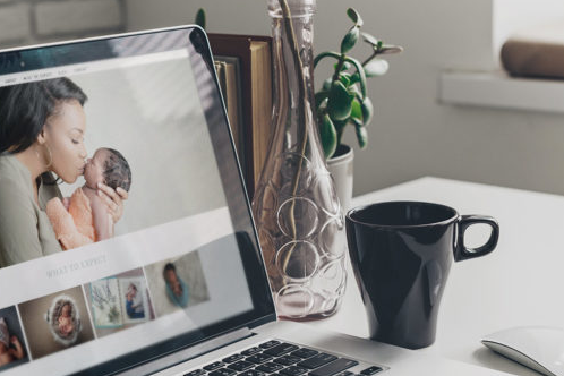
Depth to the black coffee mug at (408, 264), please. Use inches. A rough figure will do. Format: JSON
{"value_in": 40}
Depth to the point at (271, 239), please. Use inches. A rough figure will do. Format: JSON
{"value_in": 45}
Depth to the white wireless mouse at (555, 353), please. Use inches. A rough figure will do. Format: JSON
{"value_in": 39}
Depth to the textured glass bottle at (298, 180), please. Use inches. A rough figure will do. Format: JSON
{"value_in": 44}
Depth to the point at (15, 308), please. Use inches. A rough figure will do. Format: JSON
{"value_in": 37}
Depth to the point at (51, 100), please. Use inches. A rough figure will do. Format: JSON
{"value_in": 39}
